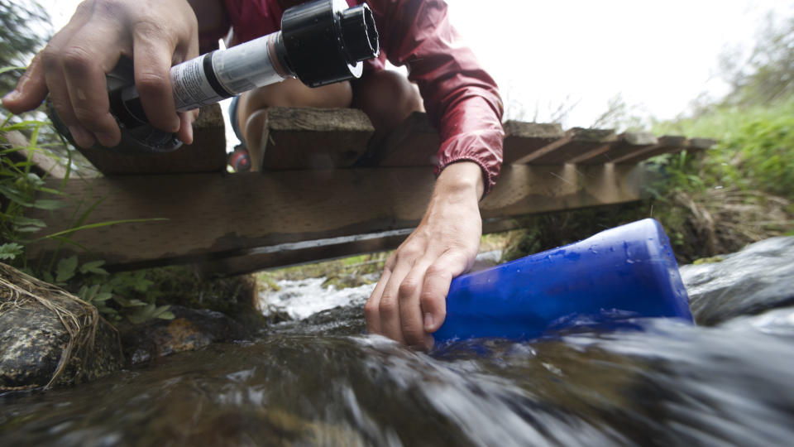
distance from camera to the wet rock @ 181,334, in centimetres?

Roughly 64.4 centimetres

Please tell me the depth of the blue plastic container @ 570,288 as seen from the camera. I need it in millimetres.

Roughly 373 millimetres

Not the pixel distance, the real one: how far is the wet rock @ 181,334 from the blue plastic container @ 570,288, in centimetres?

Roughly 58.6 centimetres

